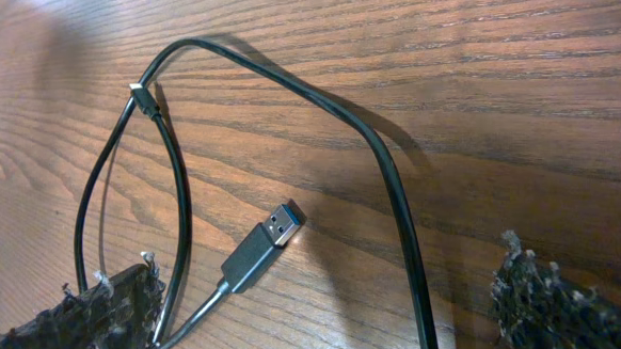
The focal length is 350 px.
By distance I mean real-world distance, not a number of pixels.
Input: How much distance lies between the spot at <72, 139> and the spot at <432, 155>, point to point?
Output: 11.2 inches
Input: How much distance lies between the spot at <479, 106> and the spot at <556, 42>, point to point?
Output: 1.1 inches
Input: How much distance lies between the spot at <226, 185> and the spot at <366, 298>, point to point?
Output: 3.4 inches
